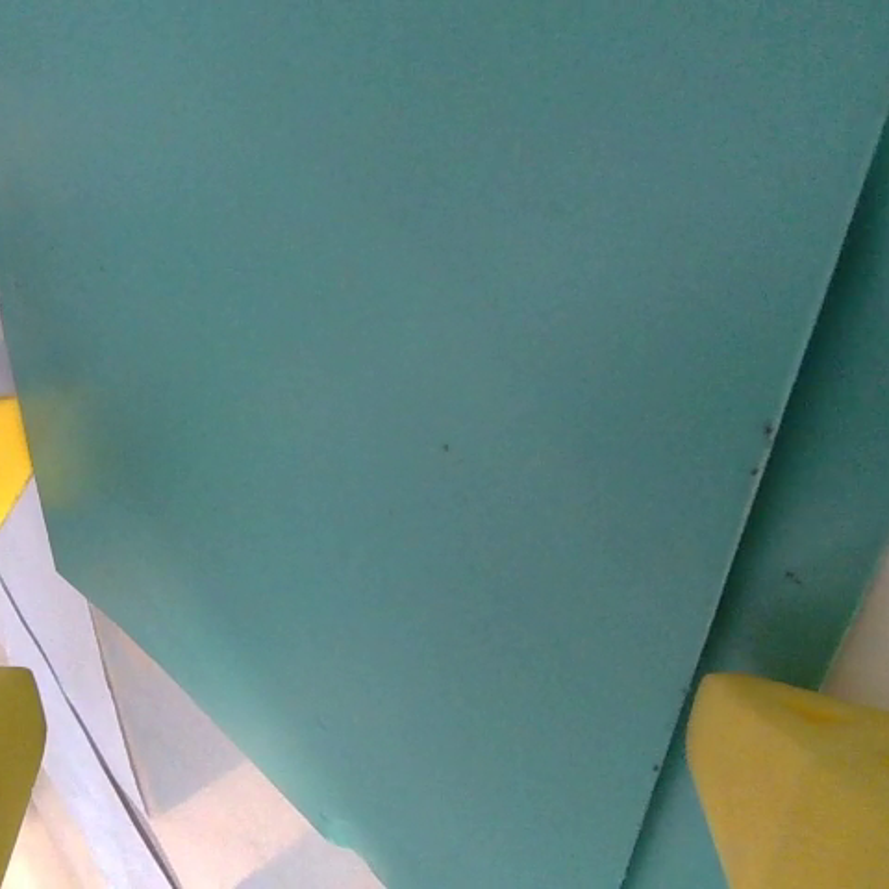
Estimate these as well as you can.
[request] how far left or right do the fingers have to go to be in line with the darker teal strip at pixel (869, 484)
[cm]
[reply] Laterally, the darker teal strip at pixel (869, 484) lies away from the gripper tips by 5.4 centimetres right.
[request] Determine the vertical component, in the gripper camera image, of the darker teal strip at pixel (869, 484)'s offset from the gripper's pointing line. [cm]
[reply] From the hand camera's perspective, the darker teal strip at pixel (869, 484) is offset from the gripper centerline by 3.4 centimetres up.
